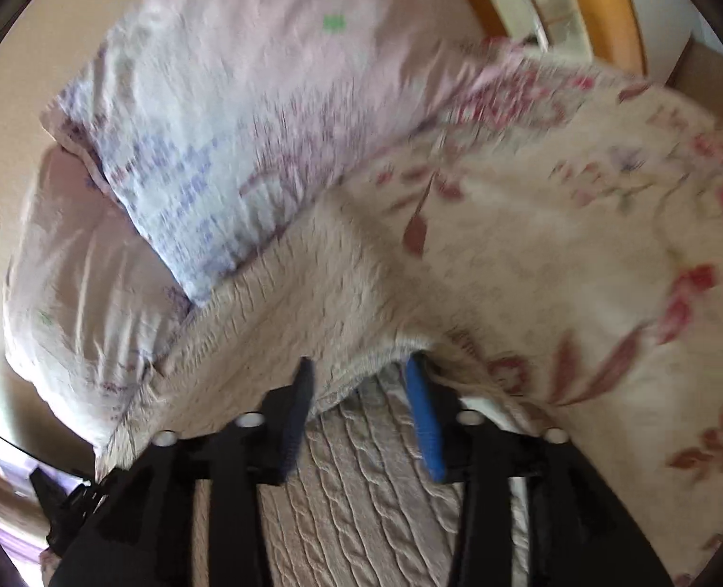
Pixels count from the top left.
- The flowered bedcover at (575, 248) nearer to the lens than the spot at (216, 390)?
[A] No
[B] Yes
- [B] Yes
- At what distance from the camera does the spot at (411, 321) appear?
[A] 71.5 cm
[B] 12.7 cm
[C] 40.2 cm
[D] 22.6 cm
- [B] 12.7 cm
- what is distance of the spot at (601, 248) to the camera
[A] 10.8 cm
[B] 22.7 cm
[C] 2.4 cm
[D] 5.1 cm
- [A] 10.8 cm
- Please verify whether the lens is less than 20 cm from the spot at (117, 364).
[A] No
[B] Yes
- [A] No
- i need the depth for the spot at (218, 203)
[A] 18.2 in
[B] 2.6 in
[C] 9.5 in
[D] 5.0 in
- [C] 9.5 in
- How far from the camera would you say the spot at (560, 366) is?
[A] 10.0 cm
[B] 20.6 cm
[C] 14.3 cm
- [A] 10.0 cm
